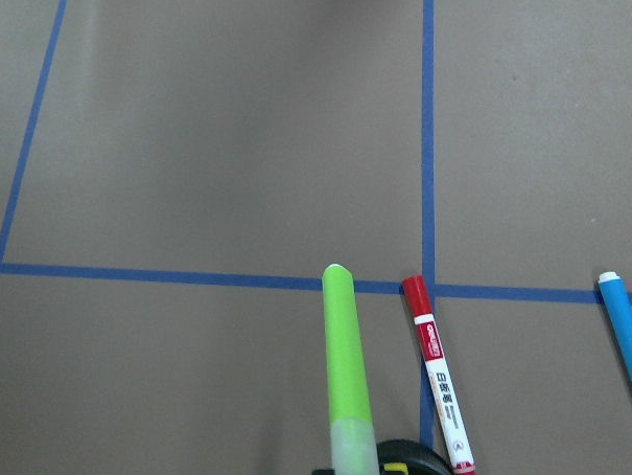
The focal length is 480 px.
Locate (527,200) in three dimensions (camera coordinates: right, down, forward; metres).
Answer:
(0.171, -0.030, 0.390)

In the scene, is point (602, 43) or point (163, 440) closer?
point (163, 440)

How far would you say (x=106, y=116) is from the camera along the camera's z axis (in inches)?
19.01

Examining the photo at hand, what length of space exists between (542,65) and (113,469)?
0.494 meters

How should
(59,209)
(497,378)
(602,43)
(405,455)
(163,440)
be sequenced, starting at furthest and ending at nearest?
(59,209), (602,43), (163,440), (497,378), (405,455)

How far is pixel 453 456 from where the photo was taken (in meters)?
0.338

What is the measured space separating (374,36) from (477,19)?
95 millimetres

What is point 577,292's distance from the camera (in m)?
0.365

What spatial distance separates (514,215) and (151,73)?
371 mm

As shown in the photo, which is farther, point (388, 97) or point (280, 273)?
point (388, 97)

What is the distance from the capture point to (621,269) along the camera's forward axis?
365 mm

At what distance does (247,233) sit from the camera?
1.388 ft

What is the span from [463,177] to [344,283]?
0.217 m

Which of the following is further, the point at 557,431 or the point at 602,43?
the point at 602,43

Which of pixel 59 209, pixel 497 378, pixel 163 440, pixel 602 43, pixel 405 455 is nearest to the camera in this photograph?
pixel 405 455

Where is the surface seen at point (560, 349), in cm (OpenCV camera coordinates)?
(18.1, 8.3, 35.7)

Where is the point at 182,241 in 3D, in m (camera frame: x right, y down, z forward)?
(-0.120, 0.003, 0.432)

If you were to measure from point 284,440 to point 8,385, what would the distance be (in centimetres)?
25.3

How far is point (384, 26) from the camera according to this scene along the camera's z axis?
455 millimetres

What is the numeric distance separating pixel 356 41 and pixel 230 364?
316mm

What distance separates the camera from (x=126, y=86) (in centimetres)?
48.9

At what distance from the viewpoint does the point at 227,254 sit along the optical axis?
421 mm

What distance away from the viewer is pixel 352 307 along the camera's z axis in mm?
222
